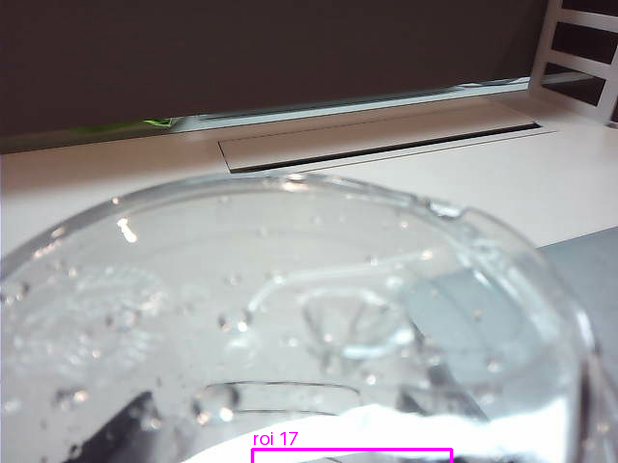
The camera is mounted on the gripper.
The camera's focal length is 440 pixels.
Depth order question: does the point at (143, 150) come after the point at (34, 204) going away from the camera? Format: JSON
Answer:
{"result": true}
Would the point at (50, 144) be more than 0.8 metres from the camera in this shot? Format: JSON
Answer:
{"result": false}
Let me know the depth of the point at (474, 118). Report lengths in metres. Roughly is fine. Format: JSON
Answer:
{"result_m": 0.56}
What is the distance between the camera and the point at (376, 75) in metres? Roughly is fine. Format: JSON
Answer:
{"result_m": 0.56}
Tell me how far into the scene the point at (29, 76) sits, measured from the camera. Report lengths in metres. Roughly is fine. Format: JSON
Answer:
{"result_m": 0.44}
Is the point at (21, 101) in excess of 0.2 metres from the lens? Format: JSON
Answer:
{"result": true}
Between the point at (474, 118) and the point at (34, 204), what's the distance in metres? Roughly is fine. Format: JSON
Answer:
{"result_m": 0.49}
